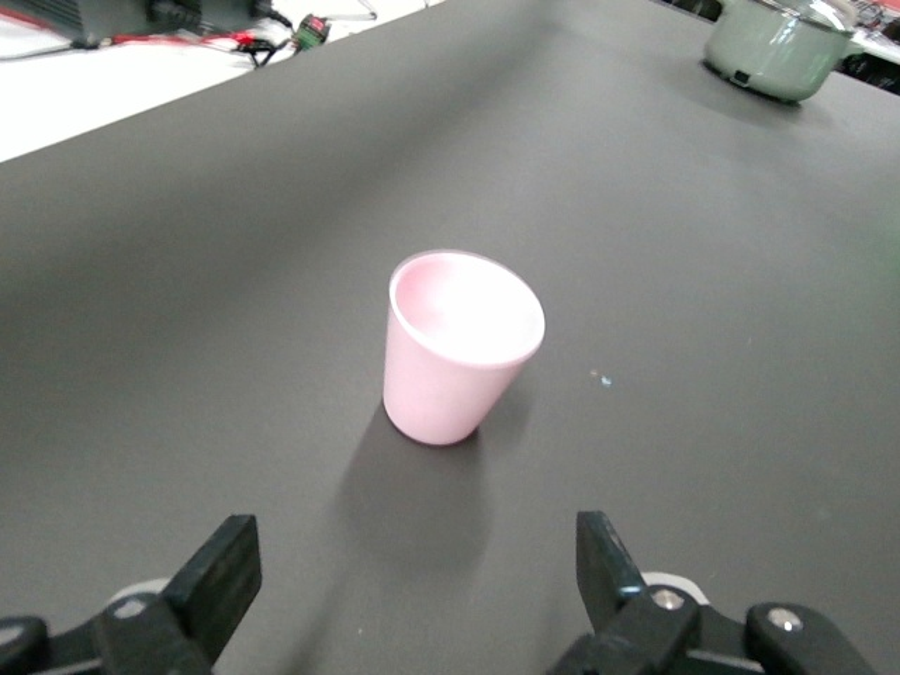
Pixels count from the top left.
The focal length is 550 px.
The estimated depth of the cup from the camera is 0.29 meters.
In the plane normal to the approach direction, the tool must move to align with the cup by 0.02 meters to the right and 0.06 meters up.
